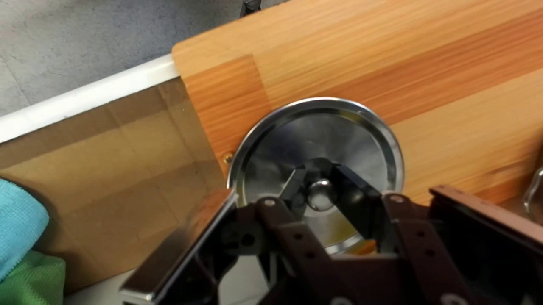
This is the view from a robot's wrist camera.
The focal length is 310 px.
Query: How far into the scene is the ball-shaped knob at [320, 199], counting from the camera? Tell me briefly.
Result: 16.2 centimeters, roughly.
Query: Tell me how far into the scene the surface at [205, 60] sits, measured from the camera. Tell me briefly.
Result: The depth is 15.4 centimeters.
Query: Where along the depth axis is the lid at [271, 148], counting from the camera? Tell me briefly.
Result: It's roughly 17.0 centimeters from the lens.
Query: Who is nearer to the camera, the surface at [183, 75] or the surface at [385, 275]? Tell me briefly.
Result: The surface at [385, 275], by the look of it.
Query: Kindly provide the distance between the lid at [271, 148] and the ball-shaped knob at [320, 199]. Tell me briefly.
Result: Close to 3.8 centimeters.
